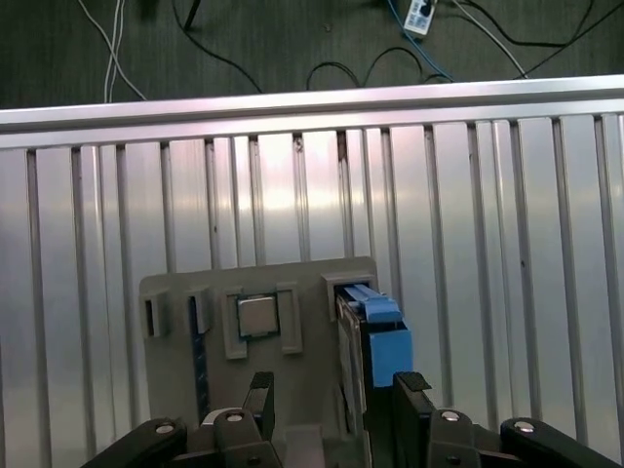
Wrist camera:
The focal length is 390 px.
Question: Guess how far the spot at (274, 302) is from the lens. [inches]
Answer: Around 13.0 inches.

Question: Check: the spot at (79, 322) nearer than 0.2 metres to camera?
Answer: Nope.

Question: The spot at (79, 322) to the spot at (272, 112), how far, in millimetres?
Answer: Close to 256 millimetres.

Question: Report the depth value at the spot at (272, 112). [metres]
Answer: I'd say 0.358 metres.

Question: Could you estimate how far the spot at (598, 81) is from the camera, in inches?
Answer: It's roughly 13.9 inches from the lens.

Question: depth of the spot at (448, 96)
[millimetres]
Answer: I'd say 353 millimetres.

